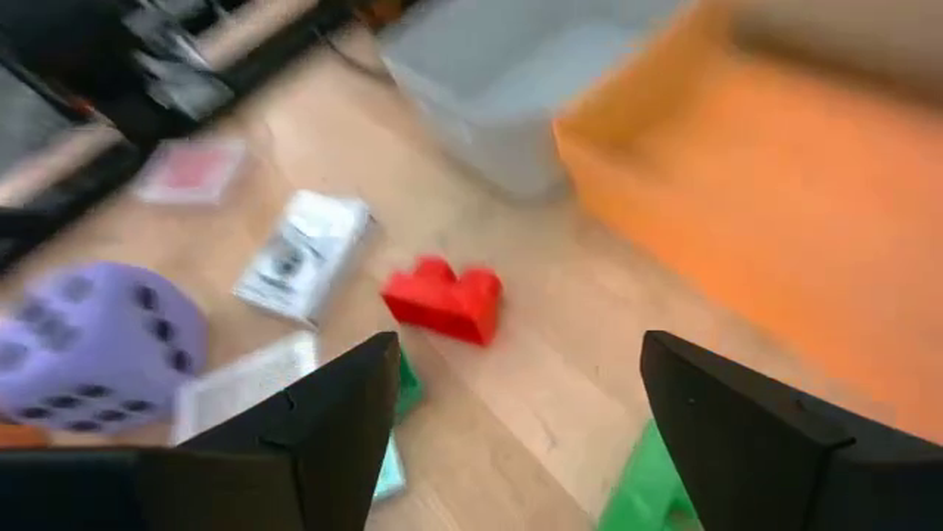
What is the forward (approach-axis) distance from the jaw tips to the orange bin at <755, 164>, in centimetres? 19.3 cm.
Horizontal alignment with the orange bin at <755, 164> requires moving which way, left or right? Right.
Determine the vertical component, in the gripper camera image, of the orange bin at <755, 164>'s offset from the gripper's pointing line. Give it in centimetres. Up 1.4 cm.
